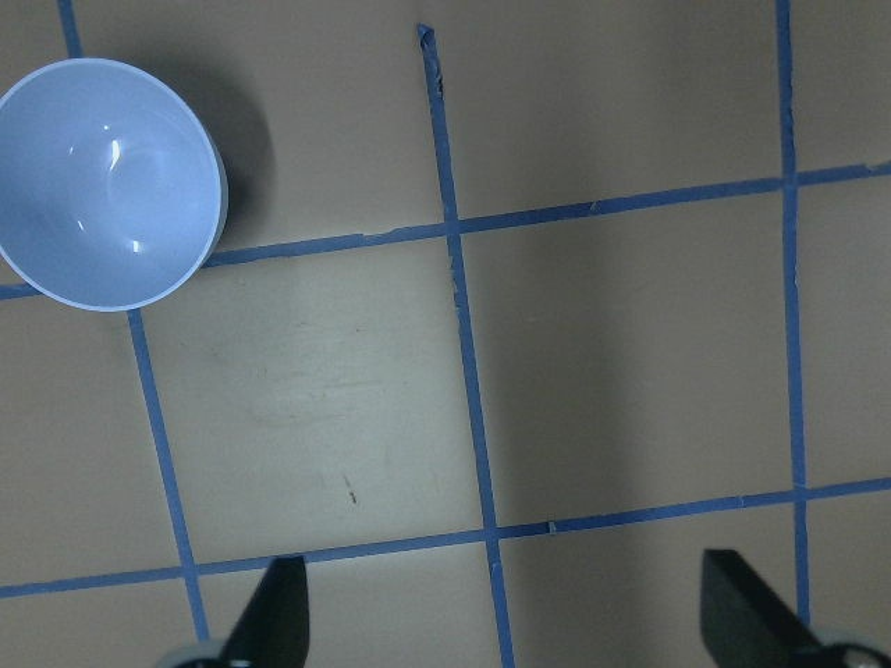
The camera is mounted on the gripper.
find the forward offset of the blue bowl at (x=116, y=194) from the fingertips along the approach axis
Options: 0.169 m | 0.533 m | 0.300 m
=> 0.300 m
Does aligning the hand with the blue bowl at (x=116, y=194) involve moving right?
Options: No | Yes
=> No
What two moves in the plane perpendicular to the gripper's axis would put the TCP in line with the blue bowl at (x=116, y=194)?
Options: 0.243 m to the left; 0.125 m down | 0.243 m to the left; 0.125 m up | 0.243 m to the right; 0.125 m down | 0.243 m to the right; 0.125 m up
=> 0.243 m to the left; 0.125 m up
